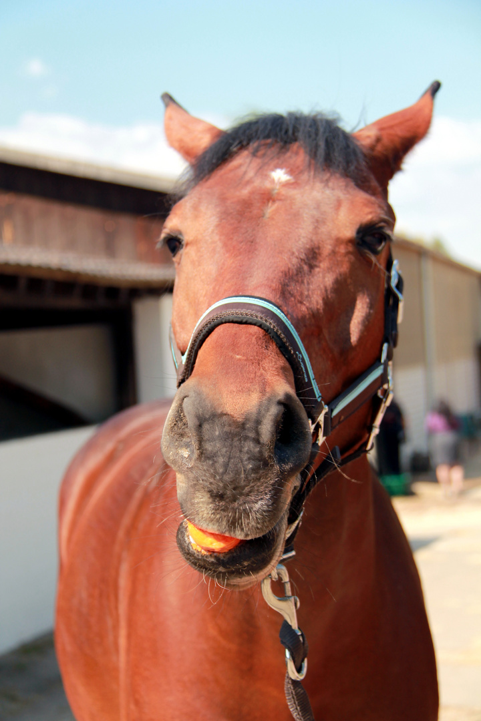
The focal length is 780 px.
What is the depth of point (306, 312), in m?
0.72
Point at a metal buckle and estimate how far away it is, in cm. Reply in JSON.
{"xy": [284, 611], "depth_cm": 74.3}
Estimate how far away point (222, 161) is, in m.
0.84
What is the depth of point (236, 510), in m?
0.60
